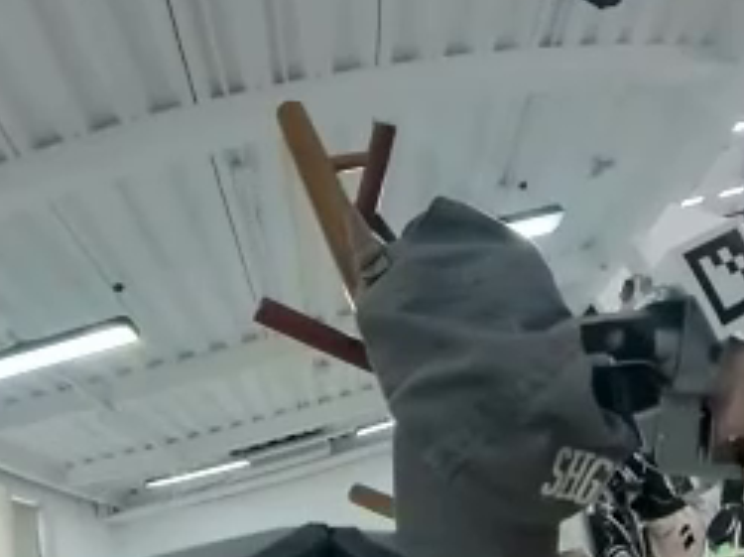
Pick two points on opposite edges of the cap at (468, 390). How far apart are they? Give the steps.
Physical size ≈ 8.9 cm
Opposite edges: (389, 406), (590, 367)
Size in pixels = √((590 − 389)² + (406 − 367)²) = 205 px
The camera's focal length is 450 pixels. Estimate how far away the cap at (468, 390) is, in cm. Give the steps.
Depth = focal length × physical size ÷ size in pixels = 450 × 8.9 ÷ 205 = 19.5 cm
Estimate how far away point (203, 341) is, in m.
3.00
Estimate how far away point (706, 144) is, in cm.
252.0
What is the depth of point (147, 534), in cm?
451.2
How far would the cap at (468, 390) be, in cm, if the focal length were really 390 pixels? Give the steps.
Depth = focal length × physical size ÷ size in pixels = 390 × 8.9 ÷ 205 = 16.9 cm
